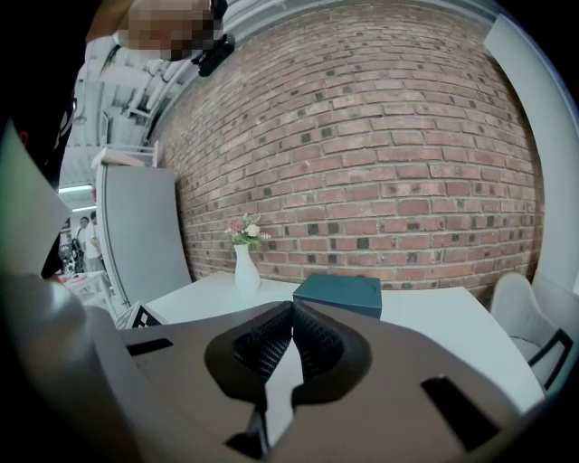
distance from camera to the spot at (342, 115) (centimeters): 40.5
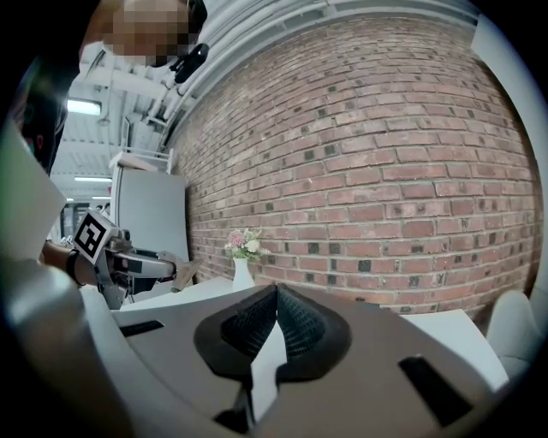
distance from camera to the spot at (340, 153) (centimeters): 41.4
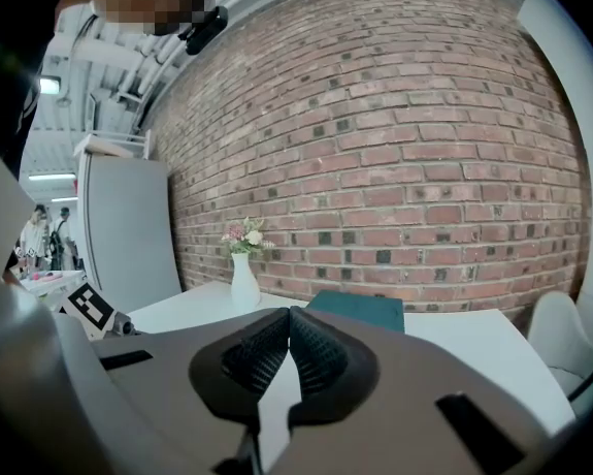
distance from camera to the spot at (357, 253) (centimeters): 48.5
